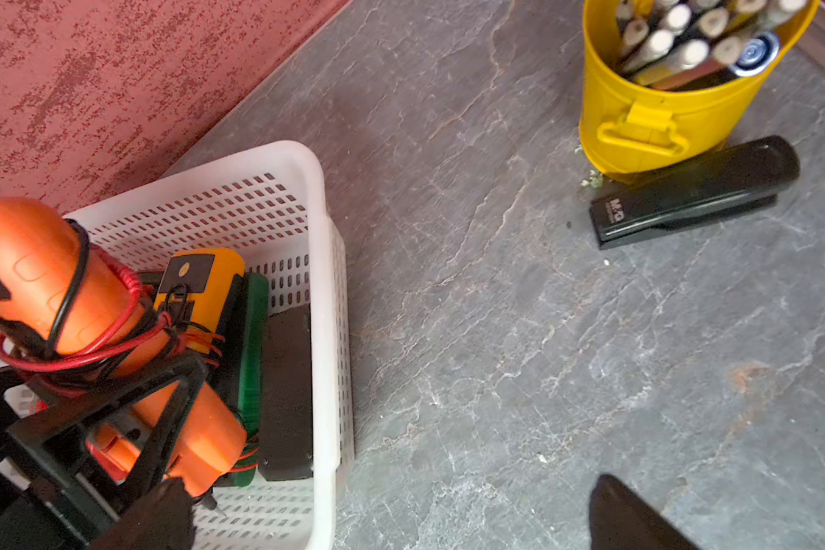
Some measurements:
Question: A cursor meant for the yellow pencil cup at pixel (678, 101) was placed on the orange multimeter at pixel (58, 277) by mistake. Which direction, as seen in this photo, corrects it: left or right? Answer in JSON.
Answer: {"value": "right"}

Question: If a spotlight sweeping sideways lit the yellow pencil cup at pixel (678, 101) first and then the orange multimeter at pixel (58, 277), which way was it moving, right or left? Answer in JSON.
Answer: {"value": "left"}

